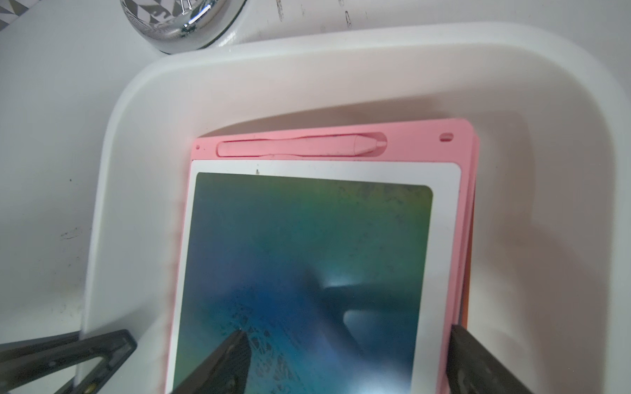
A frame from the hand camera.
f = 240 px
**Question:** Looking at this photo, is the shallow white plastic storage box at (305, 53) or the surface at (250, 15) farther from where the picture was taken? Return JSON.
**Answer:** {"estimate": "surface at (250, 15)"}

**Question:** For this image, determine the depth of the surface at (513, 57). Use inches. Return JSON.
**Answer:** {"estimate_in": 3.4}

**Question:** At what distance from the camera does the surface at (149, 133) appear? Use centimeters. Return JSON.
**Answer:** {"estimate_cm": 14.6}

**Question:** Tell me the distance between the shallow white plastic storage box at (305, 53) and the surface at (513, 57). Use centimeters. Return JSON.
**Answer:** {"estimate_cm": 8.0}

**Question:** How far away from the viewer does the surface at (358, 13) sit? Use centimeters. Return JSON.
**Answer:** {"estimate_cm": 18.1}

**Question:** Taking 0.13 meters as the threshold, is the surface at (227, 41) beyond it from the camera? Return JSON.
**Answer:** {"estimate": true}

